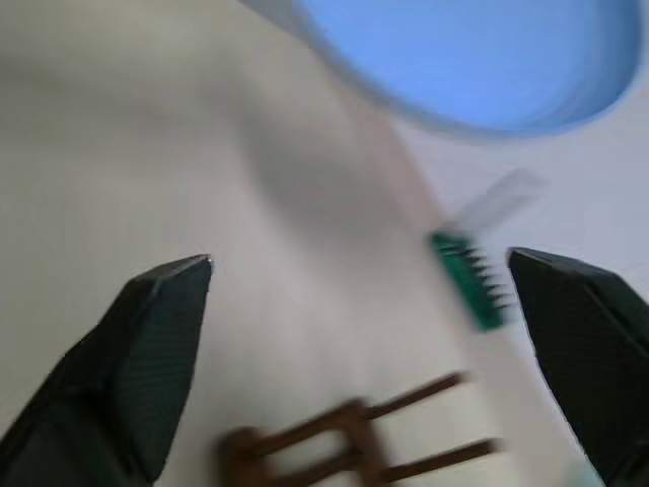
Quick check: how far is the surface at column 160, row 315 from the surface at column 624, row 371 (inches)? Return JSON.
Answer:
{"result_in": 3.0}
i need the depth for the surface at column 453, row 303
In inches, please. Return JSON.
Answer:
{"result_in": 20.7}
Estimate the camera's range to the surface at column 175, row 272. In inches, please. Return JSON.
Answer:
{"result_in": 3.1}
